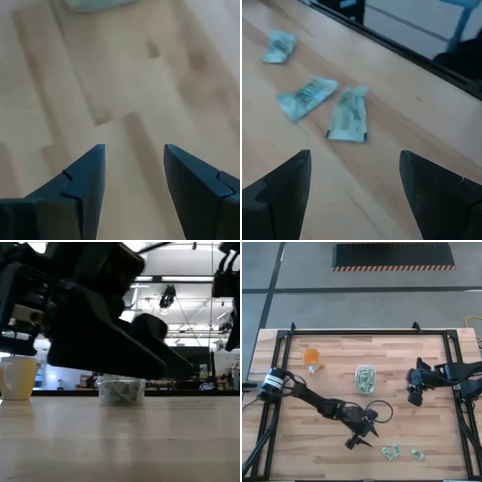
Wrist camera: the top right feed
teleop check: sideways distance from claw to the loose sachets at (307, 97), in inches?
About 1.4 inches left.
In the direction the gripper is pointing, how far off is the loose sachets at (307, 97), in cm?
About 9.3 centimetres along the axis.
